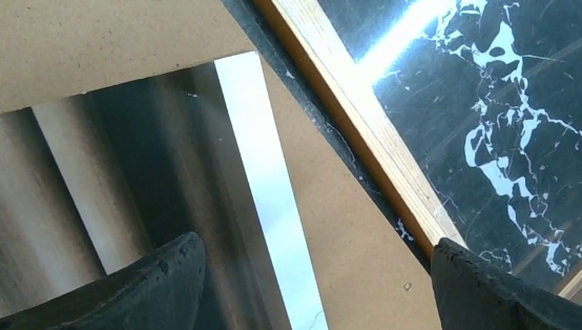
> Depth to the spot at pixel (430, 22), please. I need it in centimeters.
~21.1 cm
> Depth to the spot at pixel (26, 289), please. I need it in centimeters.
~17.1 cm
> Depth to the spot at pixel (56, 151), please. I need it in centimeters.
~16.6 cm
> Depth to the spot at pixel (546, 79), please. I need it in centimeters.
~24.2 cm
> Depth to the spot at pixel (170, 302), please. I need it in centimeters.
~11.9 cm
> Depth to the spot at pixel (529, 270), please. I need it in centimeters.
~26.8 cm
